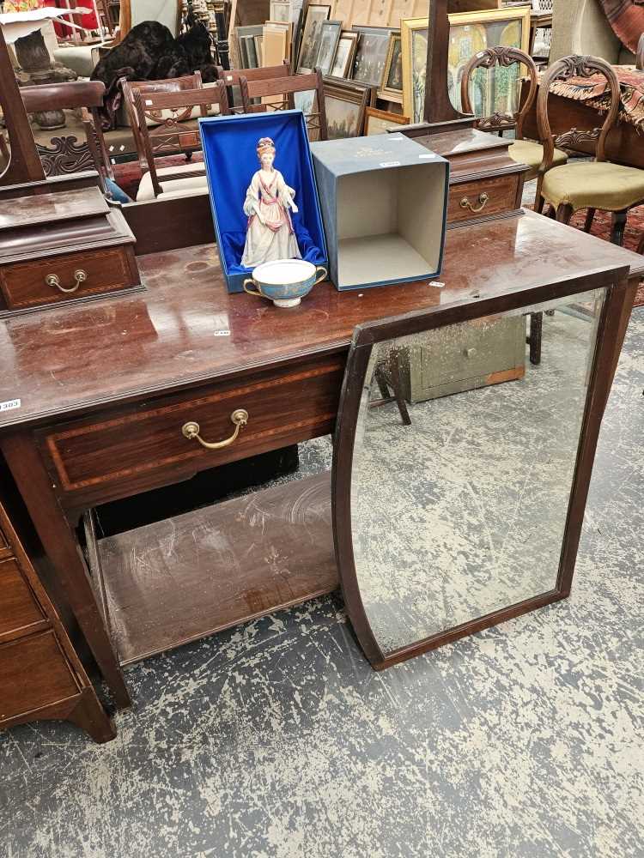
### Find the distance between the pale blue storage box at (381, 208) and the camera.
1.62 m.

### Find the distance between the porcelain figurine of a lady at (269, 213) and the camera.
1.46 m.

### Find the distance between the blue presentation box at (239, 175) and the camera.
1.47 m.

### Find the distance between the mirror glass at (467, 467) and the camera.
1.59 m.

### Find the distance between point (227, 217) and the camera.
1.49 m.

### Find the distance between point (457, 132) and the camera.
1.79 m.

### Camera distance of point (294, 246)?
1.51 m.

